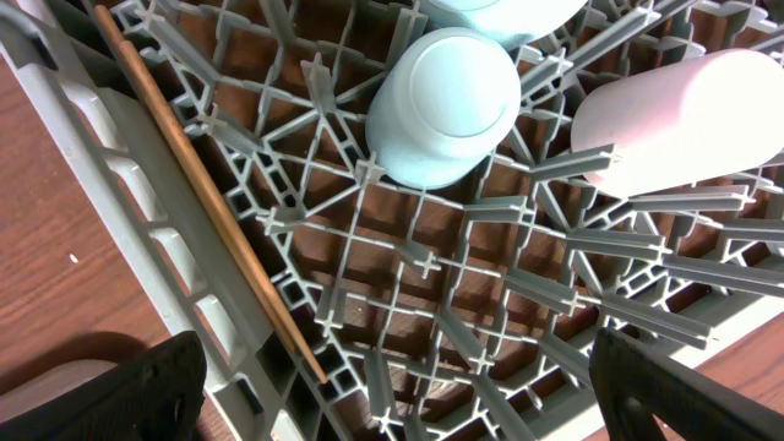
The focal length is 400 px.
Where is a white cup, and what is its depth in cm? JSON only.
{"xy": [686, 116], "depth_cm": 18.5}
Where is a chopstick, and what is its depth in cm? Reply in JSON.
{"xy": [210, 201], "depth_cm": 24.0}
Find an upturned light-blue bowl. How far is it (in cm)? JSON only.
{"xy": [447, 85], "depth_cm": 16.9}
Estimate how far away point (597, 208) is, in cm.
27.9
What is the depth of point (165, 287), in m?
0.169
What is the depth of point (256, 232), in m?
0.265
